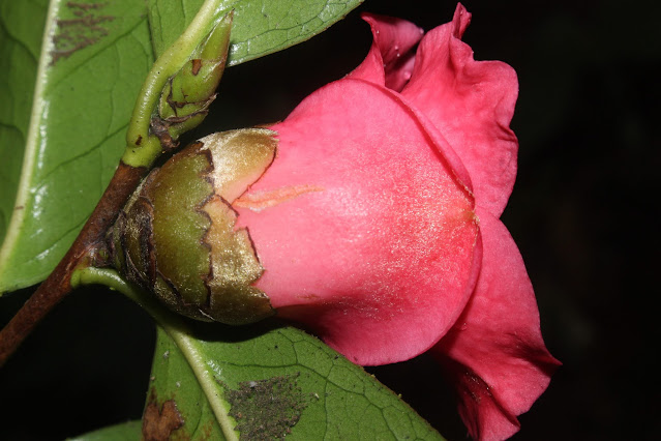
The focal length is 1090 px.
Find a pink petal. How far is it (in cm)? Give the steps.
Pixel: (362, 226)
Edge pixels: (323, 89), (403, 358)
Span in pixels = √((403 − 323)² + (358 − 89)²) = 281 px
True span ≈ 2.5 cm
Distance = focal length × true span / span in pixels = 1090 × 2.5 / 281 = 9.7 cm
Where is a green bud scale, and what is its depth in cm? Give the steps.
Pixel: (197, 230)
Edge pixels: (184, 315), (215, 135)
Span in pixels = √((215 − 184)² + (315 − 135)²) = 183 px
True span ≈ 1.6 cm
Distance = focal length × true span / span in pixels = 1090 × 1.6 / 183 = 9.5 cm
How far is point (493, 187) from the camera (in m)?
0.097
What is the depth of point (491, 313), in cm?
9.7
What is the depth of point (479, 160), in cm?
9.7
